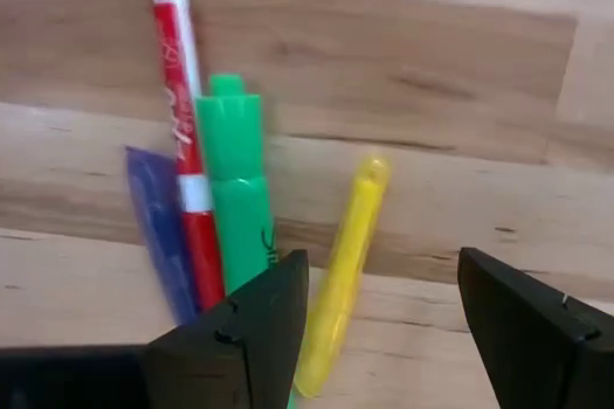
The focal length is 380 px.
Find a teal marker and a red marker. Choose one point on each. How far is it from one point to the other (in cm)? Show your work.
Teal marker: pixel (229, 110), depth ≈ 10.9 cm
Red marker: pixel (211, 288), depth ≈ 12.4 cm
Gap in the image plane ≈ 5.6 cm
Depth gap = 12.4 - 10.9 = 1.5 cm
Straight-line distance = sqrt(gap in the image plane^2 + depth gap^2) = sqrt(5.6^2 + 1.5^2) = 5.8 cm
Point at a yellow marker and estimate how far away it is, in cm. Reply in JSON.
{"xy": [328, 320], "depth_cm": 12.8}
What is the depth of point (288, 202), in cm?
12.7
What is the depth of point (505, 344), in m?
0.080
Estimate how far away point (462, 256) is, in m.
0.103
